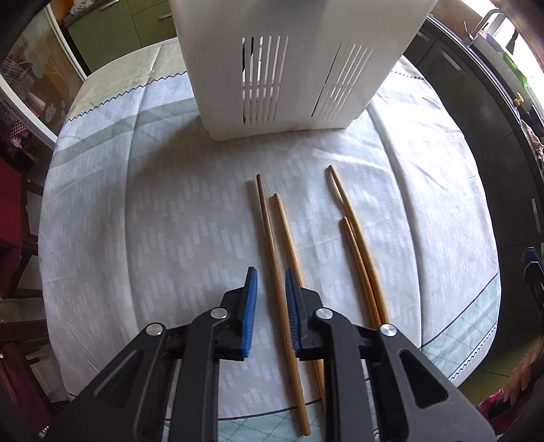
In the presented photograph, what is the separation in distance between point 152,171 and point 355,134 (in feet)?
0.605

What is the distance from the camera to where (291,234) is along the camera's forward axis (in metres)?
0.148

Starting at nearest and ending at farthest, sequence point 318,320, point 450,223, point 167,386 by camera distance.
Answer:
point 167,386 < point 318,320 < point 450,223

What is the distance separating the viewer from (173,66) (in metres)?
0.181

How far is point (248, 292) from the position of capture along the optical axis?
3.68 inches

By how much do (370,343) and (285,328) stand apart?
0.255 ft

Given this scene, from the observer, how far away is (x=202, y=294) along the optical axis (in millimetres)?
134

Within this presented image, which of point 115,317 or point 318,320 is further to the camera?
point 115,317

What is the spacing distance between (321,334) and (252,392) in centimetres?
10.4

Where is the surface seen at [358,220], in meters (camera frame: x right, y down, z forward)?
(0.070, -0.002, 0.155)

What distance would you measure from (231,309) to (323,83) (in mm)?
139

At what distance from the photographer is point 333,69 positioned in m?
0.098

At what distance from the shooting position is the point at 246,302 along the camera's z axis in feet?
0.284

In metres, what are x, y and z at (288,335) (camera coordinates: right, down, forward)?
(0.013, 0.079, 0.131)

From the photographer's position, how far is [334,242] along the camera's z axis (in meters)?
0.149

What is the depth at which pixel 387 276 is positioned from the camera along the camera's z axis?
147 millimetres
